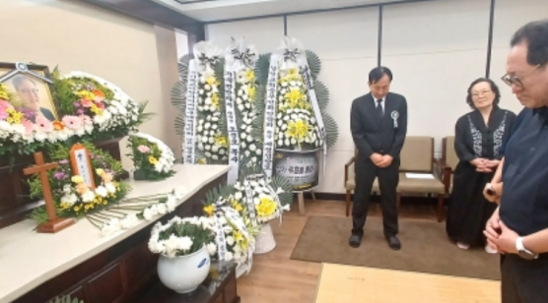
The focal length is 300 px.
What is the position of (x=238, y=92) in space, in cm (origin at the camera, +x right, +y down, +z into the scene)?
(-42, -68, 352)

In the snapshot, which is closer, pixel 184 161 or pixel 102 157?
pixel 102 157

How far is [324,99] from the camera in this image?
3.80 m

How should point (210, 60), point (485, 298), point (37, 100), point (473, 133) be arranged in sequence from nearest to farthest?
point (37, 100)
point (485, 298)
point (473, 133)
point (210, 60)

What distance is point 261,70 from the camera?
3669 millimetres

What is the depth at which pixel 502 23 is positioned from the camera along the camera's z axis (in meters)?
3.35

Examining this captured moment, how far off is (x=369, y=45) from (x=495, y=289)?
2.85 meters

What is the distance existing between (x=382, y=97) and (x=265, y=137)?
133 cm

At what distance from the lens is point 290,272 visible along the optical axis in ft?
8.30

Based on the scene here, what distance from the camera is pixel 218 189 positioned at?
2448 mm

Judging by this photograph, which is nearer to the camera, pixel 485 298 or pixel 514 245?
pixel 514 245

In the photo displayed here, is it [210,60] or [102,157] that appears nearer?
[102,157]

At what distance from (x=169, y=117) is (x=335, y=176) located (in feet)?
7.63

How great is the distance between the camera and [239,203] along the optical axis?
2479 mm

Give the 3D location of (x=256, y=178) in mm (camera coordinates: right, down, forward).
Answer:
(-156, 248, 2732)

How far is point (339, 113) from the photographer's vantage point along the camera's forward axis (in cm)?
399

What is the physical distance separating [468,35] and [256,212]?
3157mm

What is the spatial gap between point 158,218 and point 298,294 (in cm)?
121

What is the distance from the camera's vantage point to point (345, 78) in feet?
12.8

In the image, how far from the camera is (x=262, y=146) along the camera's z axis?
346cm

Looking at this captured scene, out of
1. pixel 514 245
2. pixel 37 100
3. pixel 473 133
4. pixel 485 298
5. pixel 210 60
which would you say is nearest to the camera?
pixel 514 245

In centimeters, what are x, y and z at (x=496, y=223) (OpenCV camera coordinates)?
(90, 30, 121)

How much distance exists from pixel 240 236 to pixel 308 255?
3.03 feet
